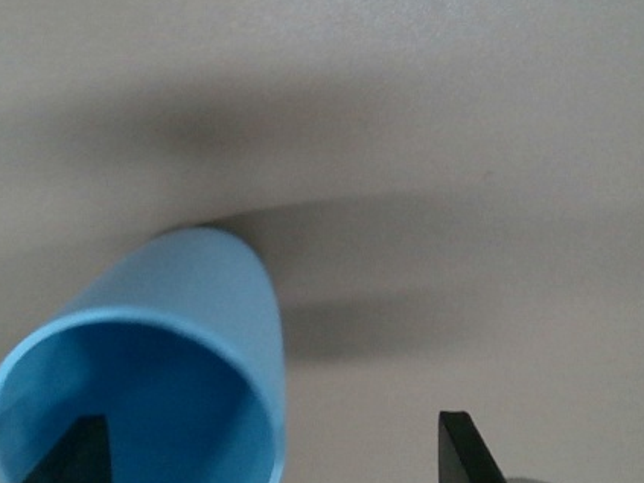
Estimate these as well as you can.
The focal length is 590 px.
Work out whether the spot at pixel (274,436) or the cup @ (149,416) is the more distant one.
cup @ (149,416)
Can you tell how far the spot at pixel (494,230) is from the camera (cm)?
24.9
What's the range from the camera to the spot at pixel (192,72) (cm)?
22.6
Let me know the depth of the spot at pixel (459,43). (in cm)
22.4
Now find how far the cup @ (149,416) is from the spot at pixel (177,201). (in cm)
8.5
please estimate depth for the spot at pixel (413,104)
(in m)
0.231
